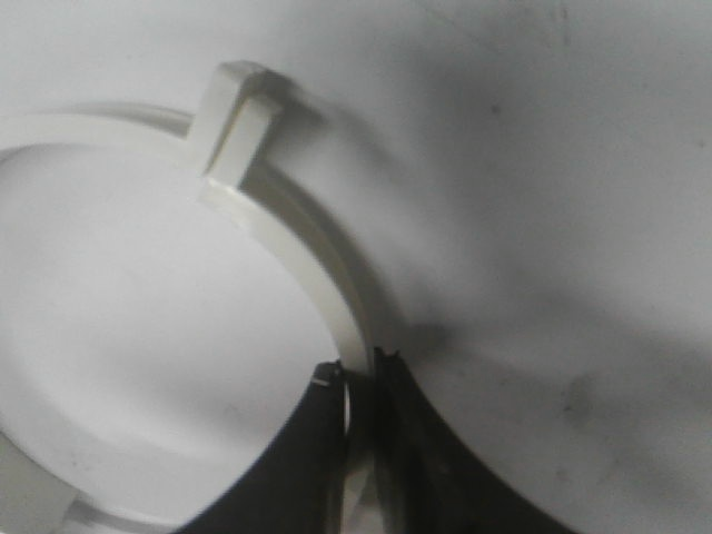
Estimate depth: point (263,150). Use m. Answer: 0.122 m
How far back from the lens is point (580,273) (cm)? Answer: 12.7 cm
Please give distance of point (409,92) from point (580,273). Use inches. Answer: 2.2 in
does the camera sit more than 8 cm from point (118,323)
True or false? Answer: True
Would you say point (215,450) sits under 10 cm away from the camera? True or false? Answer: False
